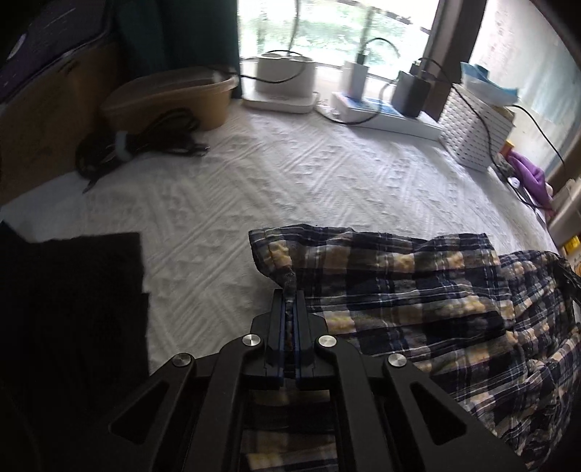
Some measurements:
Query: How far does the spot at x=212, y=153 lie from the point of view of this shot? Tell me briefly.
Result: Depth: 0.19 m.
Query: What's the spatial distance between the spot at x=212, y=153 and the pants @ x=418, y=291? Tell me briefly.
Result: Roughly 0.21 m.
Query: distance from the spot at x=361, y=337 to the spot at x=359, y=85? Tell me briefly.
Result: Roughly 0.31 m in a straight line.
